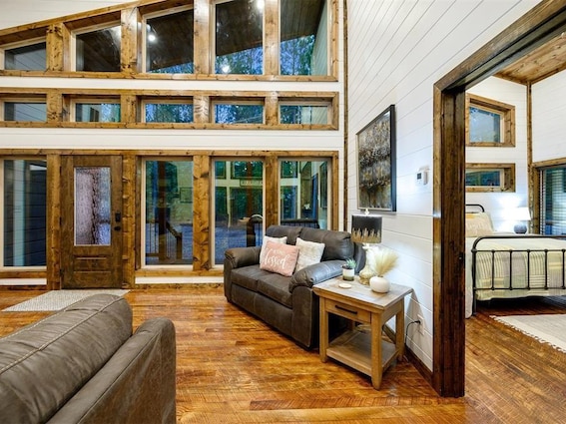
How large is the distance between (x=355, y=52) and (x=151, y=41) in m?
3.38

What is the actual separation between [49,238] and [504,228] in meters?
7.85

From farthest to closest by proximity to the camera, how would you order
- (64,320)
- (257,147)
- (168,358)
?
(257,147)
(168,358)
(64,320)

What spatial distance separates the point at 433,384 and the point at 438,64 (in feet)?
7.51

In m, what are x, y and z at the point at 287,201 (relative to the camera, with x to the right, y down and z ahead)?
(0.08, -0.18, 4.45)

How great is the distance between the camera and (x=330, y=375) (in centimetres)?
212

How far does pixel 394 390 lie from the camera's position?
1.96 meters

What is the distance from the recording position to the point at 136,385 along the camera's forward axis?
945 mm

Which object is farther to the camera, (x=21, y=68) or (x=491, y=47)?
(x=21, y=68)

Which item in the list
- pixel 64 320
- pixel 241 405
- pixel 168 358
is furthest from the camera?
pixel 241 405

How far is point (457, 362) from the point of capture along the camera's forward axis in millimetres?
1903

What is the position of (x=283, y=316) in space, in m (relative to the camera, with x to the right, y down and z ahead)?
(0.00, 1.04, 2.66)

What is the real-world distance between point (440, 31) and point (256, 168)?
3007 mm

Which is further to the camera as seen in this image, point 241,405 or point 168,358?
point 241,405

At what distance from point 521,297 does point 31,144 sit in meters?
7.19

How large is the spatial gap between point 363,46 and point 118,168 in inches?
154

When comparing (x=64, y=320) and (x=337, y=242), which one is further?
(x=337, y=242)

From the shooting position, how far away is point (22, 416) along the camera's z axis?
2.00ft

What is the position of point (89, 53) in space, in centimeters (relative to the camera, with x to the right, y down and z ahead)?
(-321, -263, 443)

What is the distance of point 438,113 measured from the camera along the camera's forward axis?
6.20 ft

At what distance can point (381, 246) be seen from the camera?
116 inches

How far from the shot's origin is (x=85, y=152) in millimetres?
4092

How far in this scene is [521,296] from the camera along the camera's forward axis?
10.7ft
